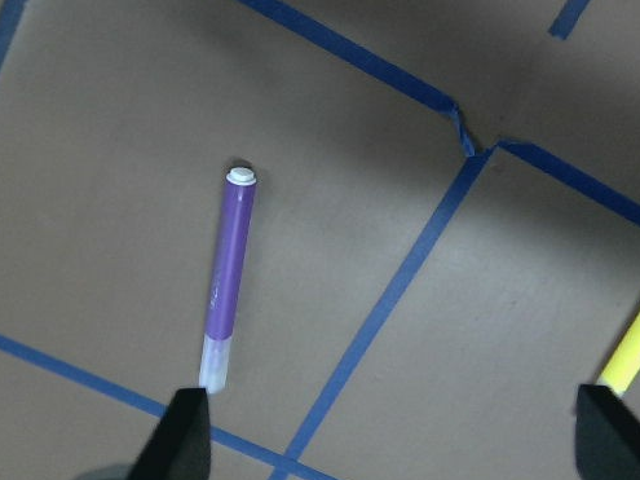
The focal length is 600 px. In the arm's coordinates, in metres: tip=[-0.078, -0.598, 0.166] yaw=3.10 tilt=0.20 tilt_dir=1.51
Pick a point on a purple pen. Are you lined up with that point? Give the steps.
Purple pen: at (239, 188)
Spot straight below the gripper: (372, 191)
Gap right in the picture ~ -0.068 m
Gap up in the picture ~ 0.006 m
Picture right, in the arm's axes = (cos(yaw), sin(yaw)) = (cos(3.10), sin(3.10)) = (-0.999, 0.042)
Picture up, in the arm's axes = (-sin(yaw), cos(yaw)) = (-0.042, -0.999)
Move = gap right * picture right + gap up * picture up = -0.068 * (-0.999, 0.042) + 0.006 * (-0.042, -0.999) = (0.068, -0.009) m
Goal = tip + move = (-0.078, -0.598) + (0.068, -0.009) = (-0.010, -0.607) m
Distance to move = sqrt(0.068**2 + (-0.009)**2) = 0.069 m
Lined up (within 0.02 m)? 0.069 >= 0.02, so no
